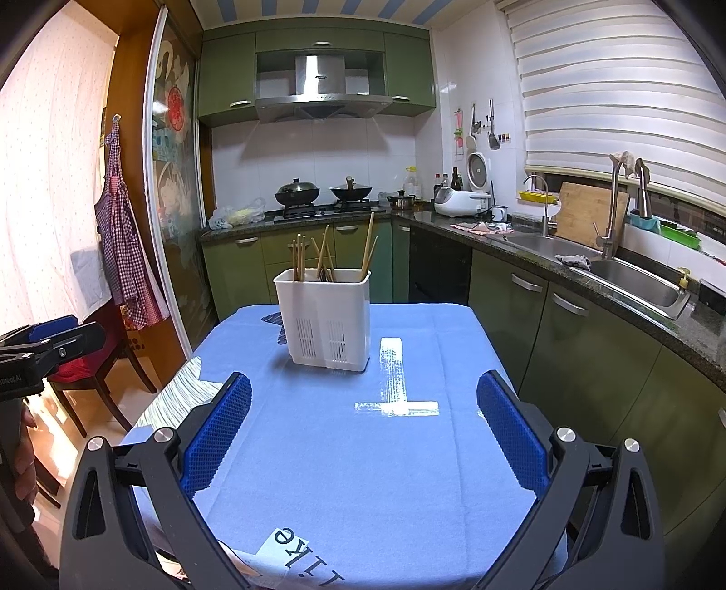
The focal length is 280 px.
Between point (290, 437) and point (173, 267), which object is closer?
point (290, 437)

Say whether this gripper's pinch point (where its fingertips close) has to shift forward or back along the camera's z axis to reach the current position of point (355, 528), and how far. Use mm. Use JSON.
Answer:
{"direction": "forward", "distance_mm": 80}

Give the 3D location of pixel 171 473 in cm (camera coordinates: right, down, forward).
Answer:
(-5.0, 4.6, 5.0)

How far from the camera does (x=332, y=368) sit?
18.25 inches

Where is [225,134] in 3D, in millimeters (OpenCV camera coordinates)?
(-1073, -1314, 1756)

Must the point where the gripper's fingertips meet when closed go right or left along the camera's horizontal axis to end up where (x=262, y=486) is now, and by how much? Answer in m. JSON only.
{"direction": "left", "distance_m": 0.114}

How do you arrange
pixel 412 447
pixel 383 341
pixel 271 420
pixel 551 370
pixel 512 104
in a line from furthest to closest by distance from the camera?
pixel 512 104 > pixel 551 370 > pixel 383 341 > pixel 271 420 > pixel 412 447

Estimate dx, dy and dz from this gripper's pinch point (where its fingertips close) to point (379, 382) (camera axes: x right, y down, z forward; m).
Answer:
(0.028, 0.094, 0.298)

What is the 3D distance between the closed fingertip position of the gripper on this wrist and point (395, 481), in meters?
0.22

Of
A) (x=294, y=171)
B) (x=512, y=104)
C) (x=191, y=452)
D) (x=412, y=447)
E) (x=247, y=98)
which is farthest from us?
(x=294, y=171)

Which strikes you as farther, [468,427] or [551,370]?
[551,370]

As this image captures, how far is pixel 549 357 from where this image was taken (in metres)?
0.70

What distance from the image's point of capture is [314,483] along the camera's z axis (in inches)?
10.38

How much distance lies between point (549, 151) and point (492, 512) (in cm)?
160.6

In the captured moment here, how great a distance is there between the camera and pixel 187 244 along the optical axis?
137.6 cm

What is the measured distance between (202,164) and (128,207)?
36.29 inches

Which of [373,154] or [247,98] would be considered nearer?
[247,98]

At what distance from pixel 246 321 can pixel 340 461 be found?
45.3 cm

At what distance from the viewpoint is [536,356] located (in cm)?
75.8

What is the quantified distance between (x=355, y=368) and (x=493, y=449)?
0.25 m

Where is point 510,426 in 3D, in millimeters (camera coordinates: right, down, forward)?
(51, 43, 78)

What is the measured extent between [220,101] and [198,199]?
0.72 metres

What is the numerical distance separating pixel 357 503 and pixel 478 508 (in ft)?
0.42

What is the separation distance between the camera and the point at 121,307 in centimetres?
113.5

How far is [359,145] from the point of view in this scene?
6.824 feet

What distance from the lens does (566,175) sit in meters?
1.05

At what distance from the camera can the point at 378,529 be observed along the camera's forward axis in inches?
8.14
